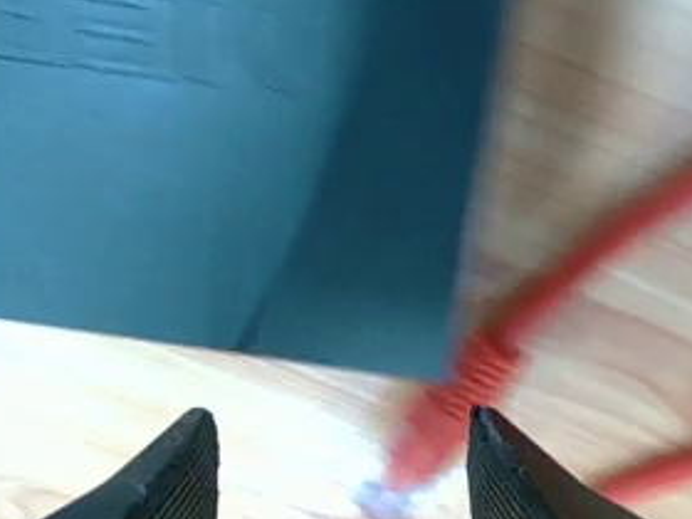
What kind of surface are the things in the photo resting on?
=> They're on a light surface that looks like wood, with visible grain.
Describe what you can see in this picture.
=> Two dark gripper fingers point in from the bottom edge towards a blurry red cable with a ribbed connector, beside a large flat blue-green object on a pale wood-like surface.
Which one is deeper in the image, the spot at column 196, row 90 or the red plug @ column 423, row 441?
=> red plug @ column 423, row 441
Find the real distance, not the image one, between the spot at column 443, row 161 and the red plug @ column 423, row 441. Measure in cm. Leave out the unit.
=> 6.3
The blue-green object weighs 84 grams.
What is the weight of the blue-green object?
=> 84 grams
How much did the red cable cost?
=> The photo can't tell me what the cable cost.
